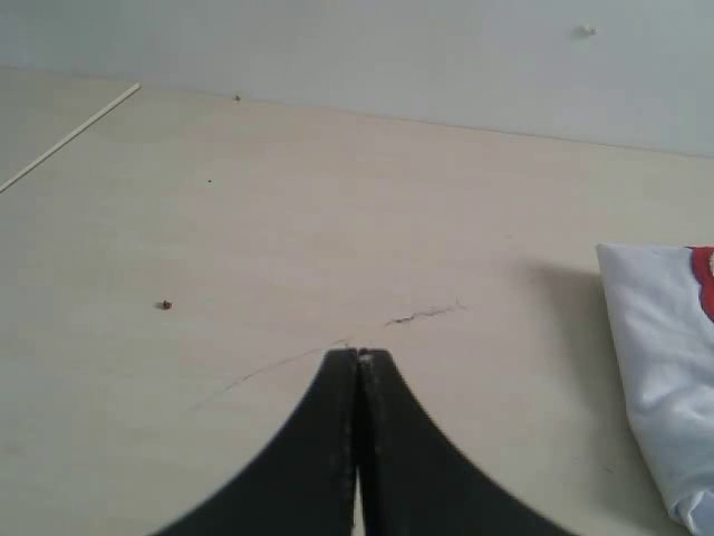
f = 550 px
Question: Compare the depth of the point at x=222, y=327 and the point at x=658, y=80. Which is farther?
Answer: The point at x=658, y=80.

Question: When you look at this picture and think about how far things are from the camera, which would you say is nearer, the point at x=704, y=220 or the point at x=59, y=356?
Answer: The point at x=59, y=356.

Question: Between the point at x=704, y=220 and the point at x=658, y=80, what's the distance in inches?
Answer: 7.1 inches.

